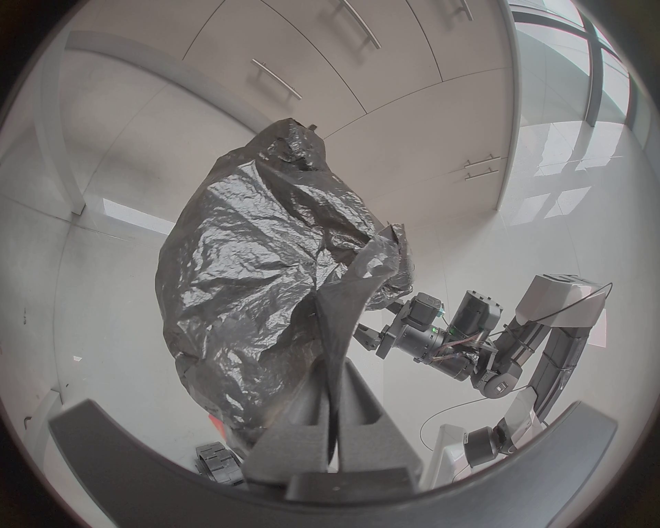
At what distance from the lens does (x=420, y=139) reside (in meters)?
0.461

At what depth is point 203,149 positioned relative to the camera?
350 mm

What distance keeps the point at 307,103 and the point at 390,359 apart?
118.9cm

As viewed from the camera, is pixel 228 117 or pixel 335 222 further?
pixel 228 117

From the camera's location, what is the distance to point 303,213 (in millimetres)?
155

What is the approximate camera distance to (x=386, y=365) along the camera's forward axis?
93.3 centimetres

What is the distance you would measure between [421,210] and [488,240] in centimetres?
40.8

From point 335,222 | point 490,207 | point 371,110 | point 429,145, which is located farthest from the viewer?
point 490,207

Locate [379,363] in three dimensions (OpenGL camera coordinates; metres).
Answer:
(0.275, -0.554, -0.904)

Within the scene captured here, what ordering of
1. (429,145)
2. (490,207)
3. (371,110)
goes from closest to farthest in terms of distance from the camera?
(371,110), (429,145), (490,207)

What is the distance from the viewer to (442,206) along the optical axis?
811 mm

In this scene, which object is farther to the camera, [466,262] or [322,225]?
[466,262]

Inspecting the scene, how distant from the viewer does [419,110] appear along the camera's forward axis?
0.364 meters

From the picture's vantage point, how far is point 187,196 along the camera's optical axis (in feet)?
1.044

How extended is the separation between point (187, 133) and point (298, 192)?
0.462 metres

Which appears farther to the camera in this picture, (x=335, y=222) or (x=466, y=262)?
(x=466, y=262)

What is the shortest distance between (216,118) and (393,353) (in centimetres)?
129.7

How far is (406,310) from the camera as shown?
0.793 feet

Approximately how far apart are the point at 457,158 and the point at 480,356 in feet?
2.181

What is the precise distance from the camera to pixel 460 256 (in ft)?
2.755

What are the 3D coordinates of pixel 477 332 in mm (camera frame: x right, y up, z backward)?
(175, -80, -166)

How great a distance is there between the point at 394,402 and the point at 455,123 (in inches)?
51.24

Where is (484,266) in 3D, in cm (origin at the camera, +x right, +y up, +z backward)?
(79.6, -0.9, -74.6)
